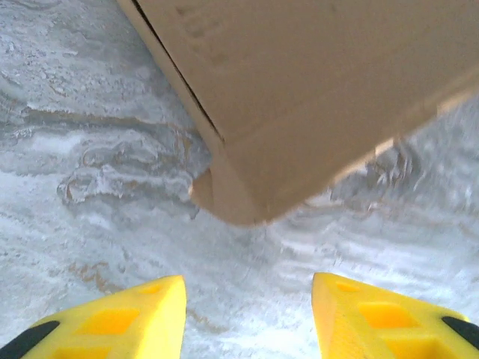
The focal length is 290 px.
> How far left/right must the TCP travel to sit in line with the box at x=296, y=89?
Right: 2.7cm
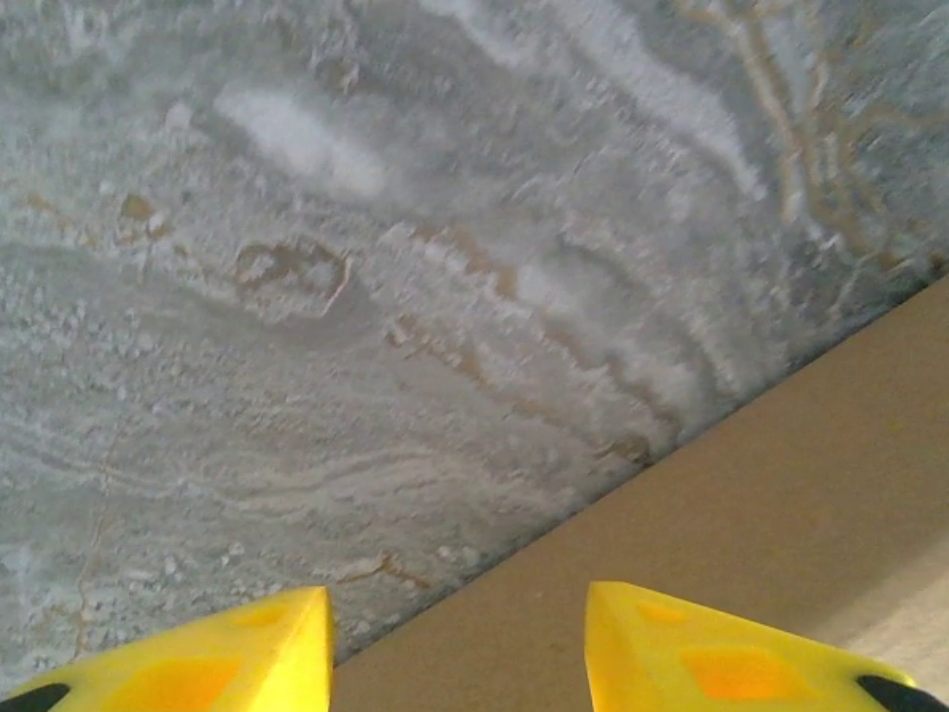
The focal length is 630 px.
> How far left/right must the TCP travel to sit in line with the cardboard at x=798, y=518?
Right: 6.8cm
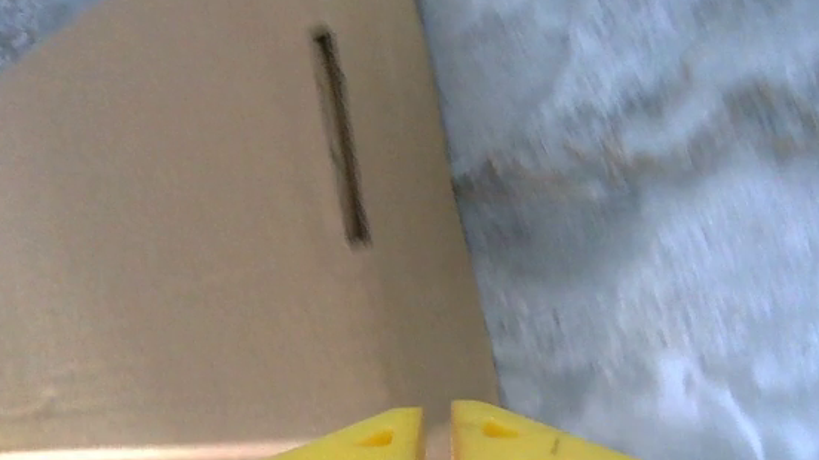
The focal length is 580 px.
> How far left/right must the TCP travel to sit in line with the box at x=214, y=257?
Left: 6.5cm
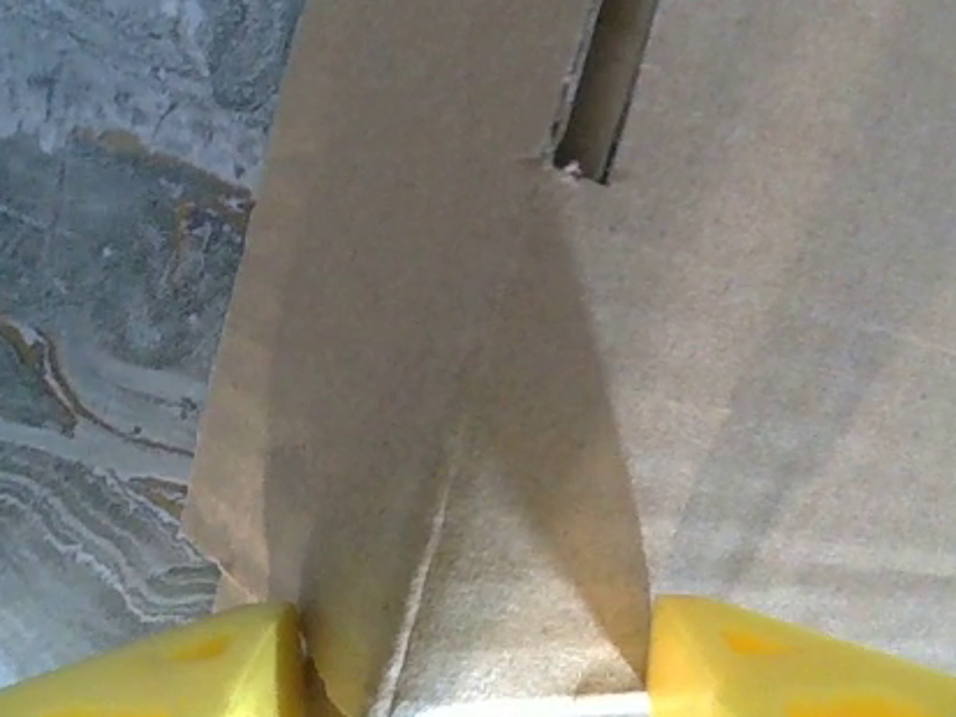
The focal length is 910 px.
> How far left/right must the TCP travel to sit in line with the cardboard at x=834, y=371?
Right: 4.4cm
